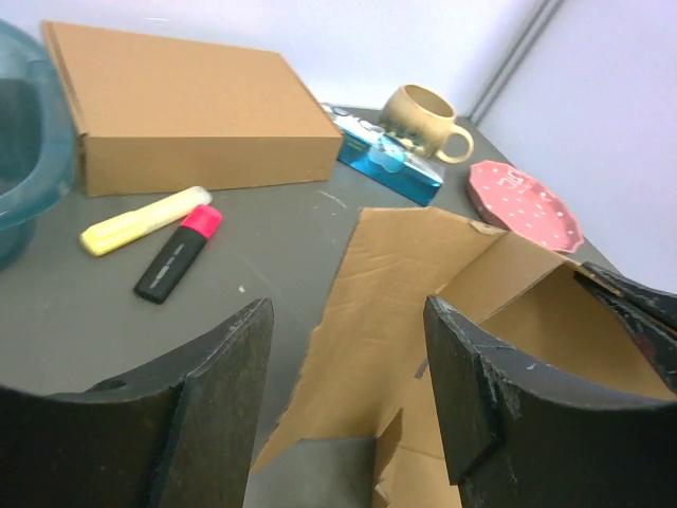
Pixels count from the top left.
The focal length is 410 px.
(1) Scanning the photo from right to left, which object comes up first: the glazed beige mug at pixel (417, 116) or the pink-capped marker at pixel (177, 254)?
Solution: the glazed beige mug
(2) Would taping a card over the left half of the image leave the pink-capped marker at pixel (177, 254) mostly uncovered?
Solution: no
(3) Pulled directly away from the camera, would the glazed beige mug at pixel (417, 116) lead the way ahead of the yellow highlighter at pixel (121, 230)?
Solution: yes
